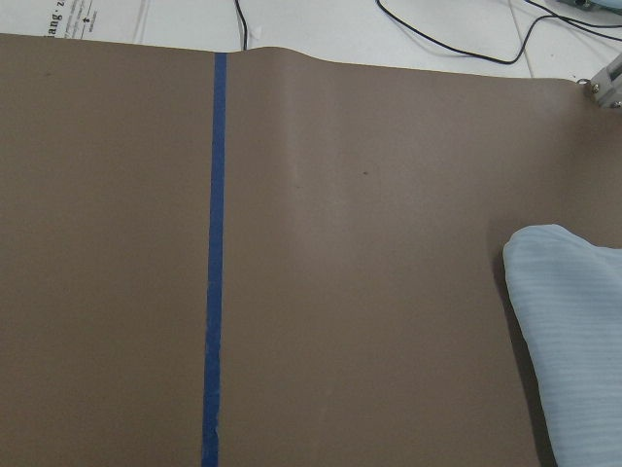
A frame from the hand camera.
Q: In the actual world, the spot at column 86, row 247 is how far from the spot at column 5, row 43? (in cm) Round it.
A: Somewhere around 19 cm.
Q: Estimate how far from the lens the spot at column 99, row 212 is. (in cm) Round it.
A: Approximately 32 cm.
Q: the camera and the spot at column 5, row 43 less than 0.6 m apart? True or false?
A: true
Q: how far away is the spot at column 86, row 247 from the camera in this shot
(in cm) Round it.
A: 31 cm, roughly.
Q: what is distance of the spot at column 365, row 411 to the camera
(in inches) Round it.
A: I'd say 12 in.
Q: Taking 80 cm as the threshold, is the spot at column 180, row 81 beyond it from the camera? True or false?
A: false
